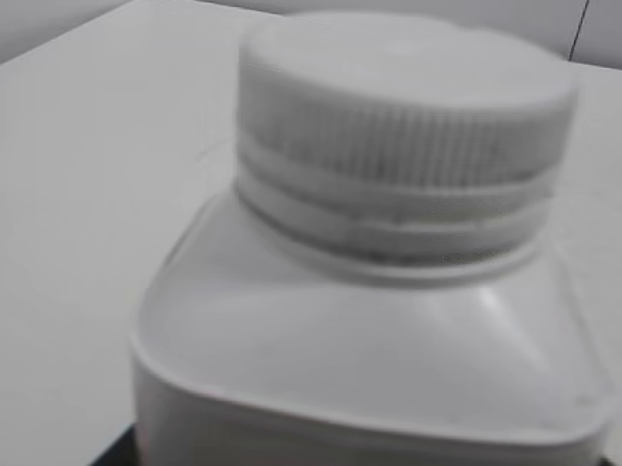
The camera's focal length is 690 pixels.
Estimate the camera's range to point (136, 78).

0.462 meters.

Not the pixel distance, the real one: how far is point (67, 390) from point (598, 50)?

0.615 meters.

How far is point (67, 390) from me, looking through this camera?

0.201 meters.

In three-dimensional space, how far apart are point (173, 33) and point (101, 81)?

0.139 meters.

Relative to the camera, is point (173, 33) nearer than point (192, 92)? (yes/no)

No.

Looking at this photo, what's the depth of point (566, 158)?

0.427 meters.

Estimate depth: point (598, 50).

0.662 meters.

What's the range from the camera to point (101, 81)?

0.448 meters.

